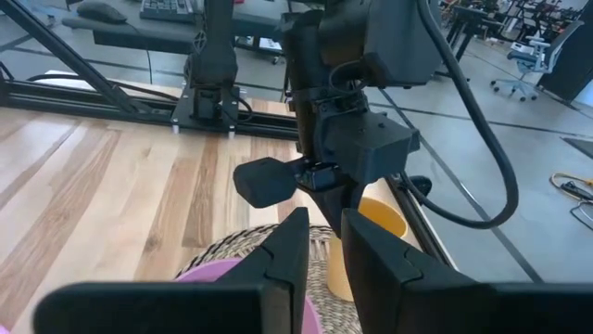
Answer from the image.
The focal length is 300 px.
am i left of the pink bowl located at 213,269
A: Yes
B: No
B
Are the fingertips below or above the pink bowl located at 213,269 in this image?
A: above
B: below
A
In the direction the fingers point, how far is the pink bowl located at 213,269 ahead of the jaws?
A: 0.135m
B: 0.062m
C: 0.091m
A
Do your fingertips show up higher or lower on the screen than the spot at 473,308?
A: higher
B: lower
A
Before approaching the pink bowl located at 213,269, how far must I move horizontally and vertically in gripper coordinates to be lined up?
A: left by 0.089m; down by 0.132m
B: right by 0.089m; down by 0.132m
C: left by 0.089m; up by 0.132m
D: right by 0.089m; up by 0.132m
A
